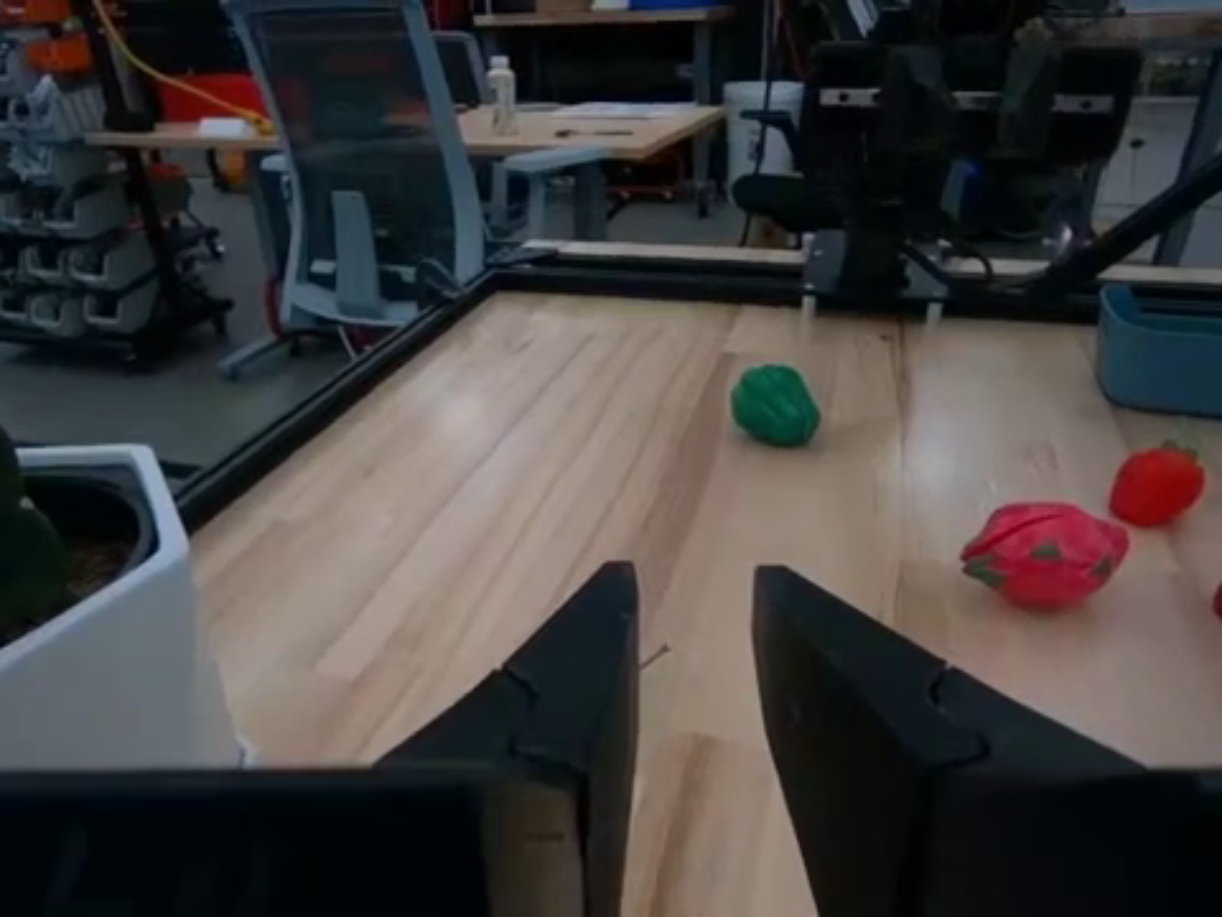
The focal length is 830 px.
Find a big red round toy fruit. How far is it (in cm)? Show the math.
Position in the image: (1042, 556)
Endpoints: (1018, 605), (1068, 505)
Span in the image = √((1068 − 1018)² + (605 − 505)²) = 112 px
Physical span ≈ 5.1 cm
Depth = focal length × physical span / span in the image = 830 × 5.1 / 112 = 37.8 cm
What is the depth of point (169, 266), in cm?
295.3
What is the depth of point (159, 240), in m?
2.898
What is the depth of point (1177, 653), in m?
0.360
